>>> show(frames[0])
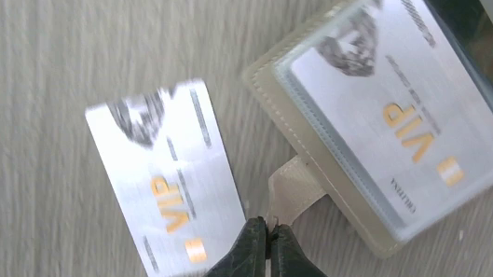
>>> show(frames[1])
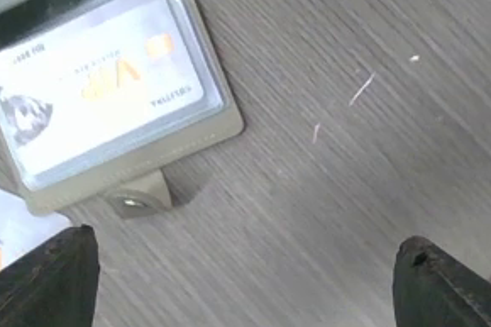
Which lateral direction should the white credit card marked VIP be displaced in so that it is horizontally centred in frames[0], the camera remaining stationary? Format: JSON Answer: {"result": "left"}
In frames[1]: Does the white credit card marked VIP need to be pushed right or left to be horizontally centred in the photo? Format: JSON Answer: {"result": "right"}
